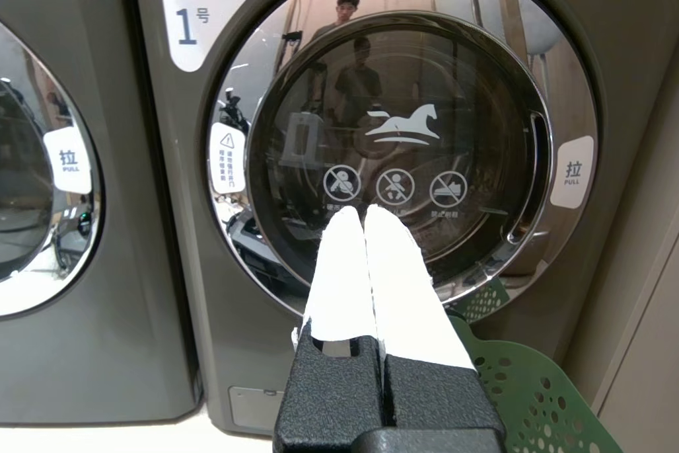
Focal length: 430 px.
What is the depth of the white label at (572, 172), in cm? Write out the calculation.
Physical size ≈ 9.5 cm
Opposite edges: (567, 208), (578, 138)
Apparent size = √((578 − 567)² + (208 − 138)²) = 71 px
Distance from the camera = focal length × physical size ÷ apparent size = 430 × 9.5 ÷ 71 = 57.5 cm
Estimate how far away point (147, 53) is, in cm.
56.7
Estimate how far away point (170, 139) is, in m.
0.61
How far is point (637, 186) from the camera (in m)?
0.64
